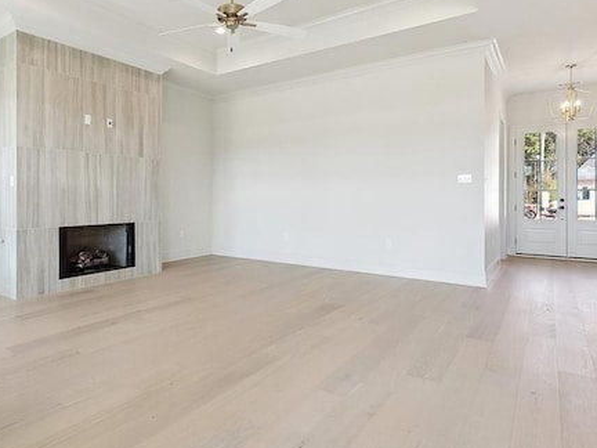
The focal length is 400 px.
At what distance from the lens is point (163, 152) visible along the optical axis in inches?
247

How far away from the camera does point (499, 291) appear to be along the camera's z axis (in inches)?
195

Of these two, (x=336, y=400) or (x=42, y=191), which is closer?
(x=336, y=400)

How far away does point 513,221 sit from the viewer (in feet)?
26.3

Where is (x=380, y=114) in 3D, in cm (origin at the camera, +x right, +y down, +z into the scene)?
(111, -154, 565)

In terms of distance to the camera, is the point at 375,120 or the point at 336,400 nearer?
the point at 336,400

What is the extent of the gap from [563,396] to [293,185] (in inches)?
178

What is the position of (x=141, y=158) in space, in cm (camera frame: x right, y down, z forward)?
(-217, -91, 523)

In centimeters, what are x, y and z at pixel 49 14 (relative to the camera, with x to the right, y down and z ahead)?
(-255, -215, 367)

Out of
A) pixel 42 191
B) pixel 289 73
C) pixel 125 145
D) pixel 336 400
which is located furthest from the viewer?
pixel 289 73

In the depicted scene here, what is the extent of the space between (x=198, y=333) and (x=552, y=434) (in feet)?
7.29

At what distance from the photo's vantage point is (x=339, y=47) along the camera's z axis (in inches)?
194

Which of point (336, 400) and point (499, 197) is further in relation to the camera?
point (499, 197)

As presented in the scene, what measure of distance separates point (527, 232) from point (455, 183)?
3548 millimetres

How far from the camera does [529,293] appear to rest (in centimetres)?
490

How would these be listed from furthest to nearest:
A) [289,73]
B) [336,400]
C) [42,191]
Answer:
[289,73] > [42,191] > [336,400]

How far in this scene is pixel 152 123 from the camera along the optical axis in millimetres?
5366

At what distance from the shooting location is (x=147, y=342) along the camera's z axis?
2912 millimetres

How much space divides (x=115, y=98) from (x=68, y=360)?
3524 millimetres

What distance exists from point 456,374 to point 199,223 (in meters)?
5.25

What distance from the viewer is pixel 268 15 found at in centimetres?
457

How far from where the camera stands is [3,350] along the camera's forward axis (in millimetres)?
2621

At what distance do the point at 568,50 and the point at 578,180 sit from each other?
2.94 metres
